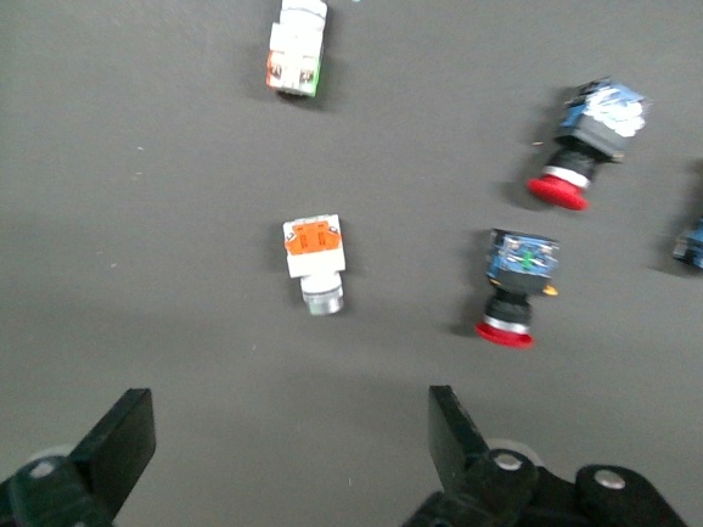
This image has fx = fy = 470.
how far is the orange accent at (x=311, y=237) off the gripper line vertically in the hand cam -> 2.0 inches up.
Tell me the along-axis distance from the gripper's tips to the orange accent at (x=311, y=237). -> 5.7 inches.
